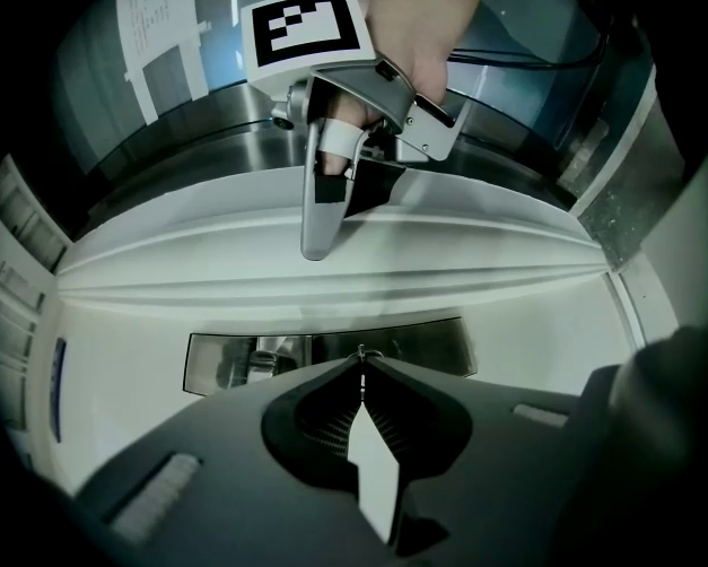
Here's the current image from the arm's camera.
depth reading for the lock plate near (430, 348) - 16.4 centimeters
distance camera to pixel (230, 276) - 16.5 centimeters
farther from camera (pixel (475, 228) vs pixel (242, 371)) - pixel (475, 228)
